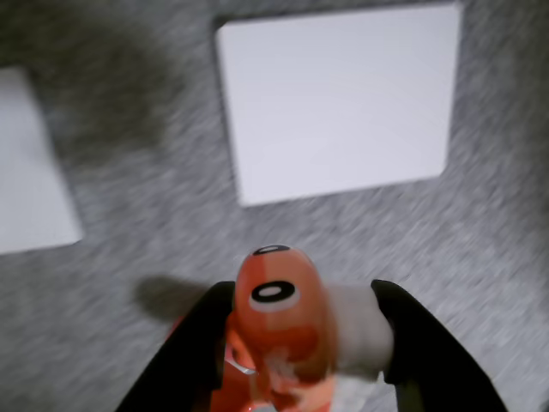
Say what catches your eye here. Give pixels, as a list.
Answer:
- shrimp sushi (287, 331)

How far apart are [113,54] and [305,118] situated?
5.07 inches

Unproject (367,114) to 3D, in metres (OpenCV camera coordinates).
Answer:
(0.072, -0.066, 0.153)

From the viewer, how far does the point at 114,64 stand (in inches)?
5.18

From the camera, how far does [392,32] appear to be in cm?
13.7

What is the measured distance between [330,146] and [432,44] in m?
0.093

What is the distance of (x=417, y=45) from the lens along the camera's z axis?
5.52 inches

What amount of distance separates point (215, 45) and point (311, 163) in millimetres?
100

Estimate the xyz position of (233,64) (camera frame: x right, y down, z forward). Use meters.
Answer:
(-0.022, -0.091, 0.137)

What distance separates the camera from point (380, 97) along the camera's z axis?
15.0 cm

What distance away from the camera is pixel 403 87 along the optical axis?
0.149m

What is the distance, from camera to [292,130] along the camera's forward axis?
154 mm

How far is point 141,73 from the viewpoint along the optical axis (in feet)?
0.441

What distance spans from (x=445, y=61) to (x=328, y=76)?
0.273 ft

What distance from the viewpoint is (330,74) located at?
143mm
